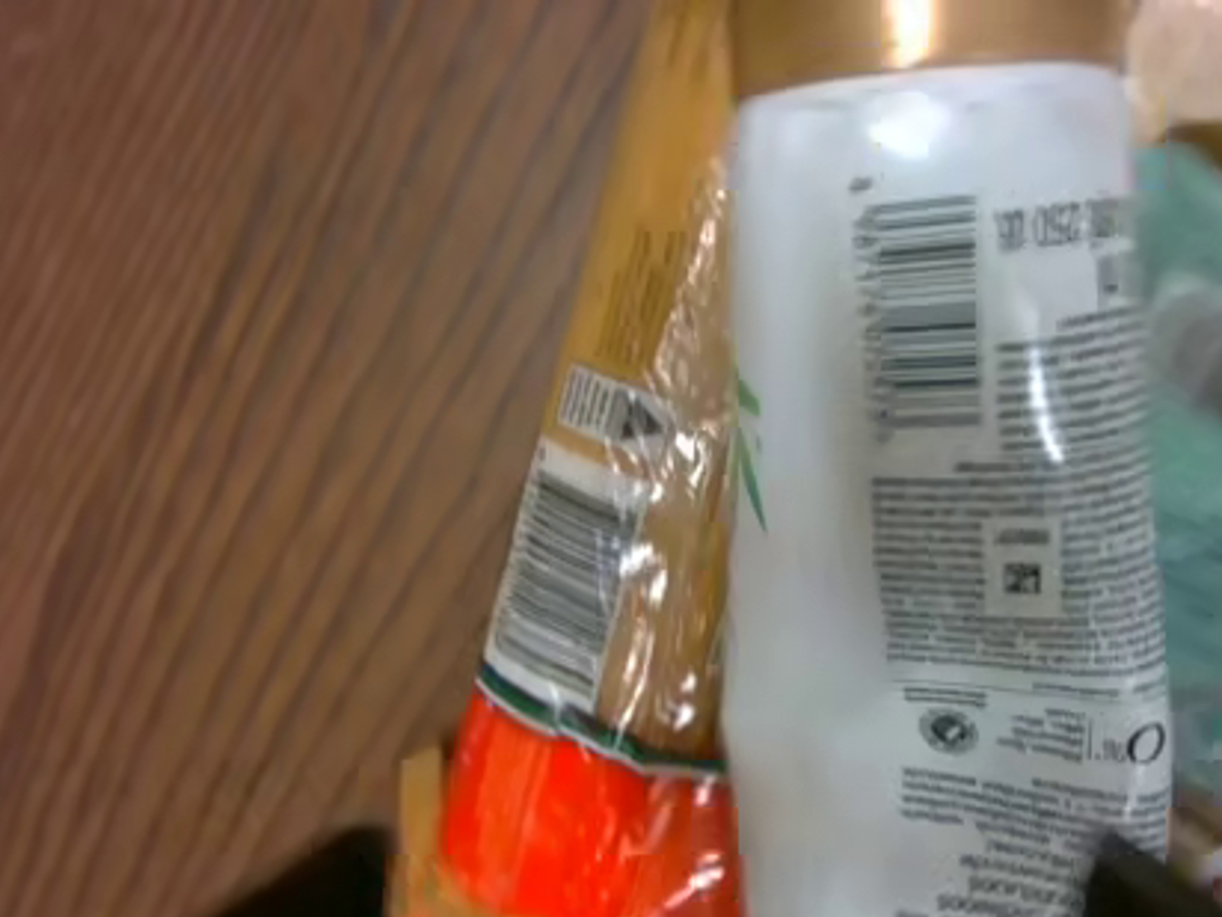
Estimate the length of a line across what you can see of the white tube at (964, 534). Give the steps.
Physical size ≈ 5.7 cm
Edge pixels: (731, 534), (1152, 534)
Size in the image = 1152 − 731 = 421 px
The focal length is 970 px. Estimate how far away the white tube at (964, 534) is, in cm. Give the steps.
Distance = focal length × physical size / size in the image = 970 × 5.7 / 421 = 13.1 cm
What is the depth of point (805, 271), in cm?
12.0
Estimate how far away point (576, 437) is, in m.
0.164
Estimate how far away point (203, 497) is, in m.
0.214
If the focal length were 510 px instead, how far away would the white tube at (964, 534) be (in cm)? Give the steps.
Distance = focal length × physical size / size in the image = 510 × 5.7 / 421 = 6.9 cm
